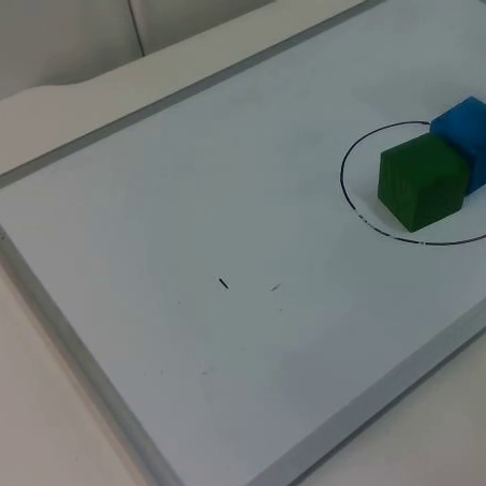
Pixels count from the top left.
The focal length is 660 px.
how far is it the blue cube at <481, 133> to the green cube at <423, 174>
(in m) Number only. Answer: 0.066
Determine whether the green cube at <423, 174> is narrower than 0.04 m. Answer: no
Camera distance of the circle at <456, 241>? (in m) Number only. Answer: 0.519
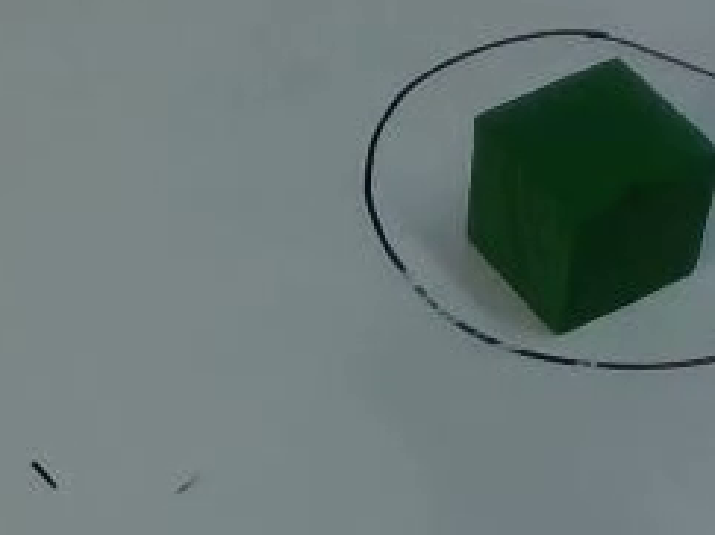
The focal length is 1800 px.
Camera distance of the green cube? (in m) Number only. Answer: 0.497
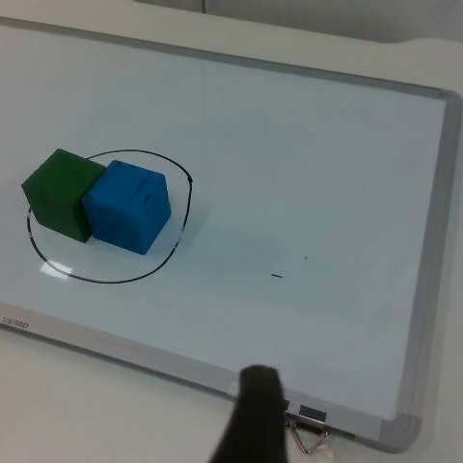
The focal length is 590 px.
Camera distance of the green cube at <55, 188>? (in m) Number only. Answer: 0.476
